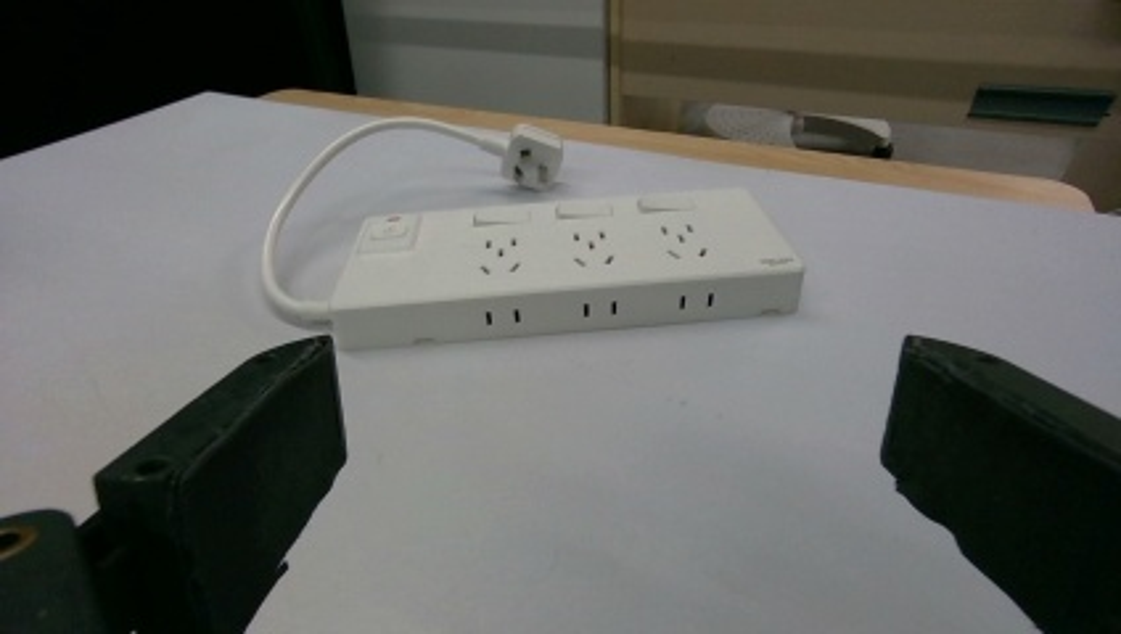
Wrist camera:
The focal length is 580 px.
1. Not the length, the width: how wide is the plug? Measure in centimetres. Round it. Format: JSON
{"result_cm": 4}
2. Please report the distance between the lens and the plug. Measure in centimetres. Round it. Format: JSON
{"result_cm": 37}
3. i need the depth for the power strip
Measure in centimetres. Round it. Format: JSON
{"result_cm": 27}
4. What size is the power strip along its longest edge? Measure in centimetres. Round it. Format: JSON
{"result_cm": 21}
